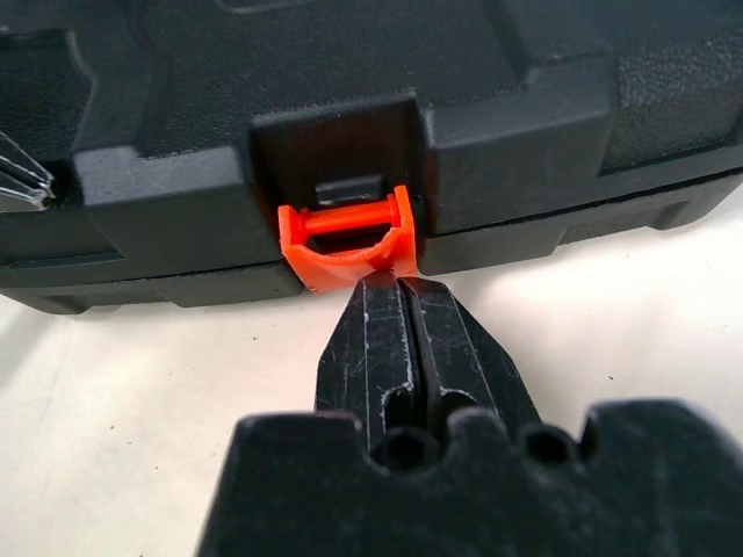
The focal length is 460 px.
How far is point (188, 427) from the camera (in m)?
0.124
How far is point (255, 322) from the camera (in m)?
0.133
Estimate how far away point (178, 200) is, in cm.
8.4
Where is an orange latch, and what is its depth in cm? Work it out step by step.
Location: (323, 272)
Edges: (282, 252), (413, 230)
Apparent span = √((413 − 282)² + (252 − 230)²) = 133 px
Actual span ≈ 2.8 cm
Depth = focal length × actual span ÷ apparent span = 460 × 2.8 ÷ 133 = 9.7 cm
